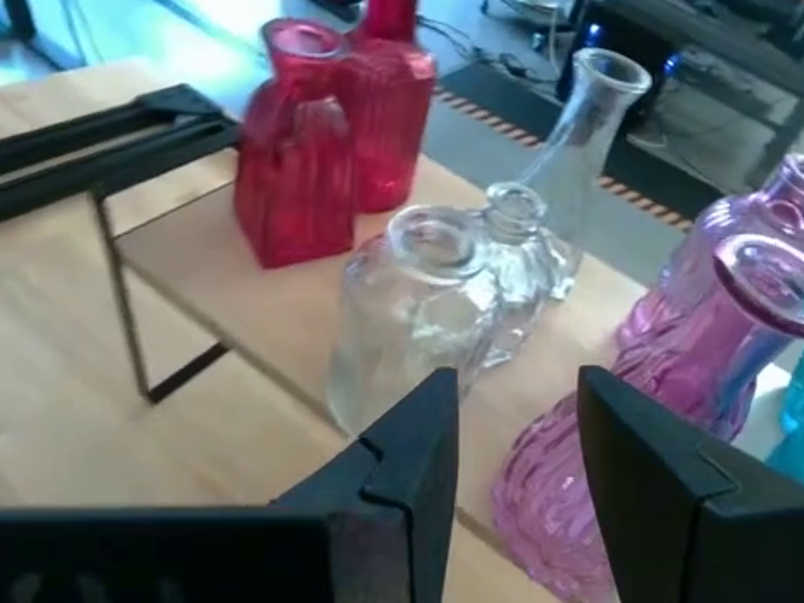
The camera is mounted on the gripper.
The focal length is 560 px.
Prompt: So how far away from us is the purple vase located at x=780, y=212 in this picture? Tell me briefly.
Response: Looks like 0.238 metres.

Prompt: How wide should I open the fingers to get around the red vase located at x=295, y=169? Tell me briefly.
Response: About 0.051 metres.

Prompt: What's the real length of the red vase located at x=295, y=169, longest dimension? Tell me briefly.
Response: Estimated 0.115 metres.

